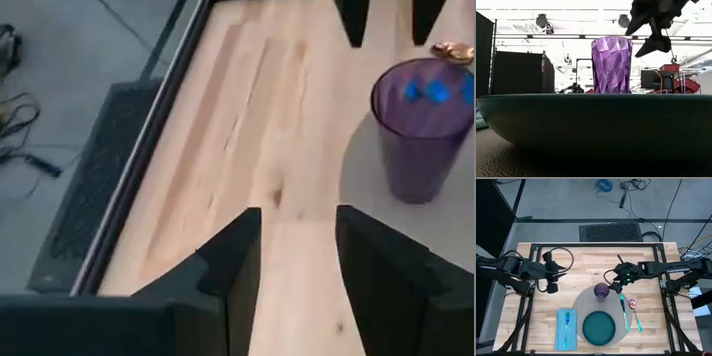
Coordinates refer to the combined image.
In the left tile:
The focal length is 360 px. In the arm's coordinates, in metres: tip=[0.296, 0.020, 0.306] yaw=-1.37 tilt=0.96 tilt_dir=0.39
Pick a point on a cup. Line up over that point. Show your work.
Cup: at (425, 126)
Spot straight below the gripper: (357, 349)
Error right in the picture: about 0.090 m
Error up in the picture: about 0.168 m
Picture right, in the arm's axes = (cos(yaw), sin(yaw)) = (cos(-1.37), sin(-1.37)) = (0.199, -0.980)
Picture up, in the arm's axes = (-sin(yaw), cos(yaw)) = (0.980, 0.199)
Move = error right * picture right + error up * picture up = 0.090 * (0.199, -0.980) + 0.168 * (0.980, 0.199) = (0.183, -0.055) m
Goal = tip + move = (0.296, 0.020) + (0.183, -0.055) = (0.479, -0.035) m
Length of the move = sqrt(0.183^2 + (-0.055)^2) = 0.191 m
Lined up before moving (within 0.02 m)? 0.191 >= 0.02, so no
